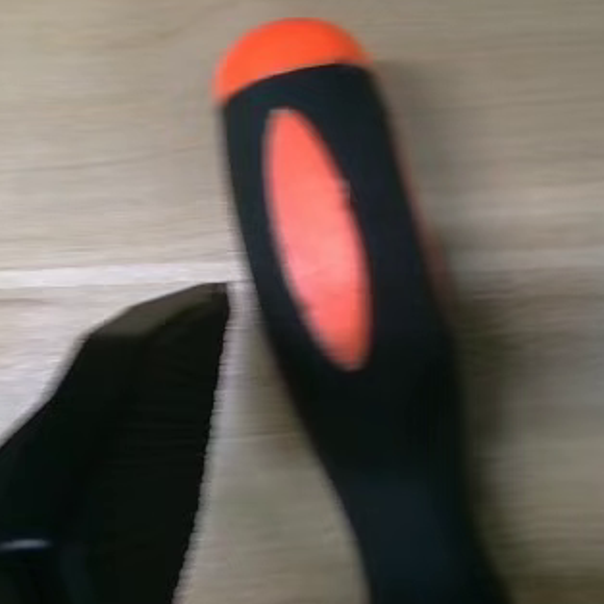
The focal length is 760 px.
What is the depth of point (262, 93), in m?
0.102
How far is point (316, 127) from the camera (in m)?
0.100
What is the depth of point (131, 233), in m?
0.127
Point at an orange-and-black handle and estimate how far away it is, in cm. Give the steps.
Position in the image: (345, 276)
Opposite edges: (286, 382), (450, 332)
Span in the image = sqrt((450 - 286)**2 + (382 - 332)**2) = 171 px
True span ~ 2.3 cm
Distance = focal length * true span / span in the image = 760 * 2.3 / 171 = 10.2 cm
